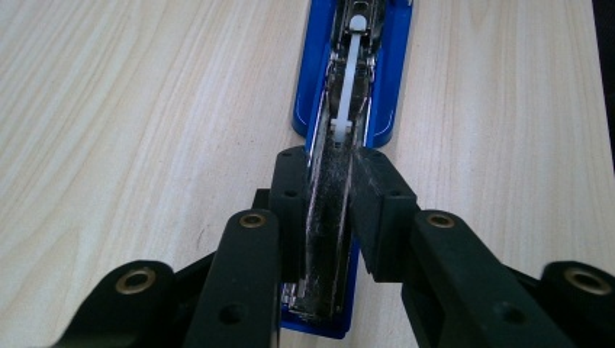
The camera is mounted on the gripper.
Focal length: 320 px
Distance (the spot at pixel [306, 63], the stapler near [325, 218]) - 9.4 cm
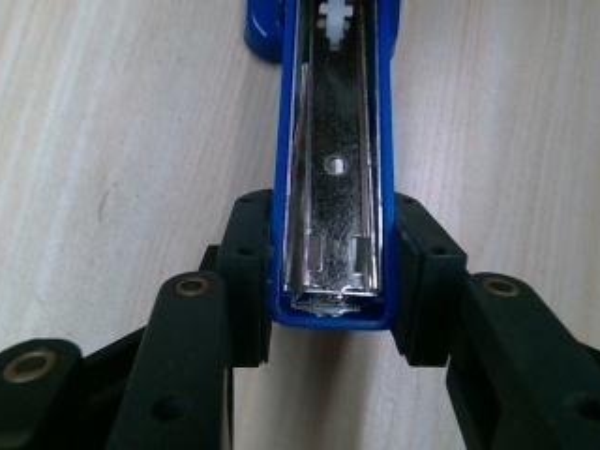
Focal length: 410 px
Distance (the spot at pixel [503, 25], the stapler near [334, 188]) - 10.7 cm
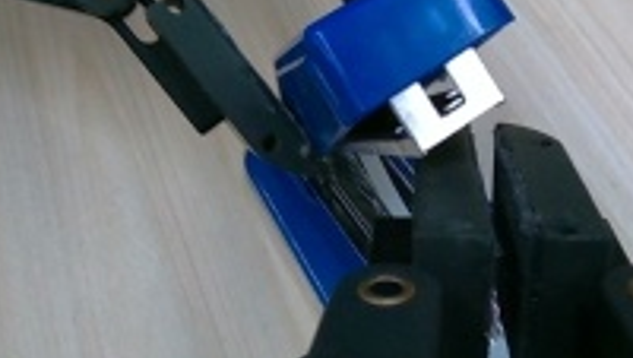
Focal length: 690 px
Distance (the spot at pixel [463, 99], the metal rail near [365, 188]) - 10.0 cm
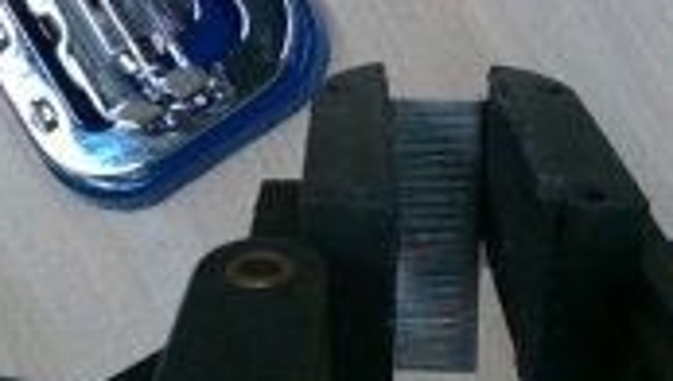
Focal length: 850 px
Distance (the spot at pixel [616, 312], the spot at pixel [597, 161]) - 1.4 cm
